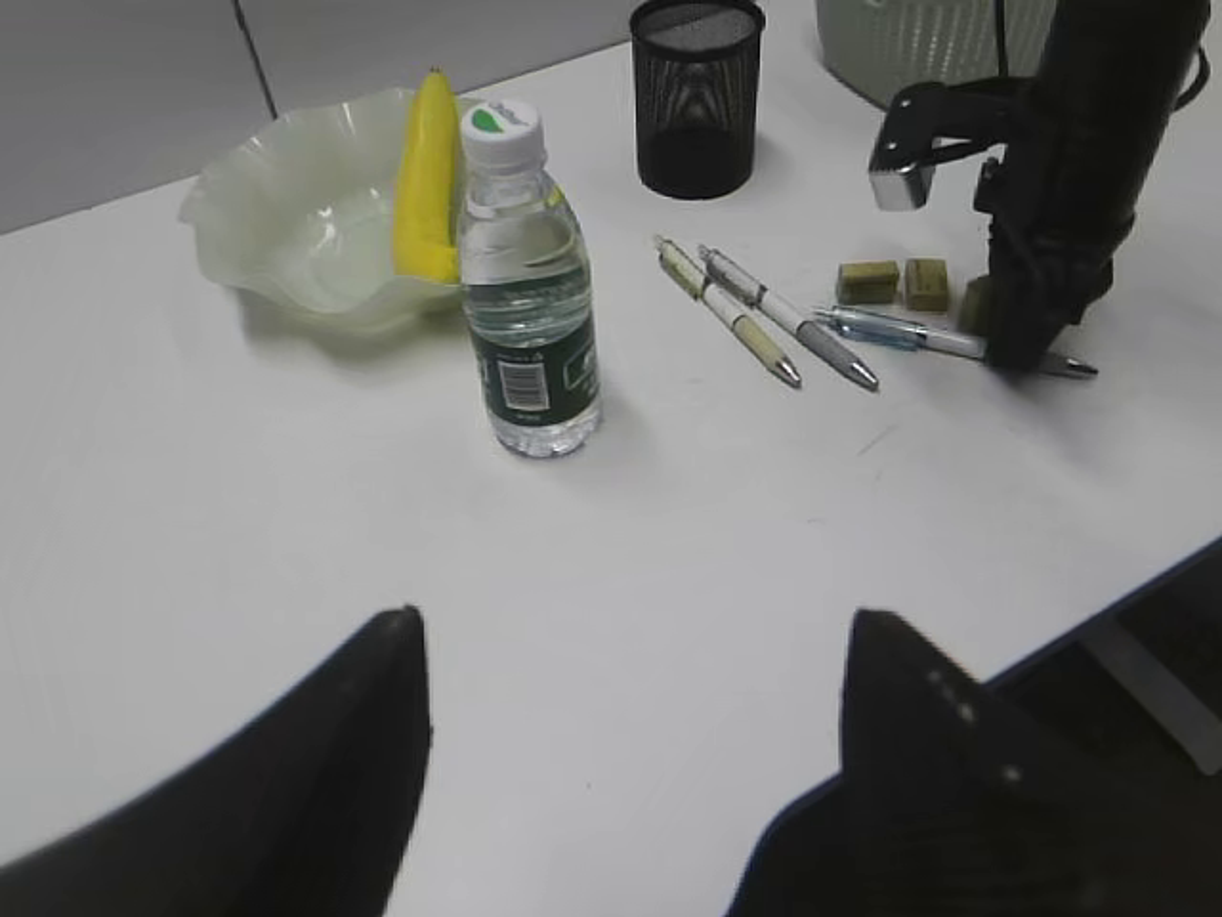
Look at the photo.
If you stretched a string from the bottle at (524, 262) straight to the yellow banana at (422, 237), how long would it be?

16.7 centimeters

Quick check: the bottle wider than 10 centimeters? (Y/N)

N

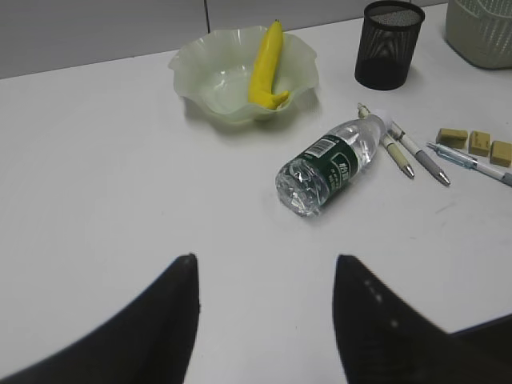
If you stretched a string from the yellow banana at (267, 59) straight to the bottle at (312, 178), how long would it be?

24.4 centimeters

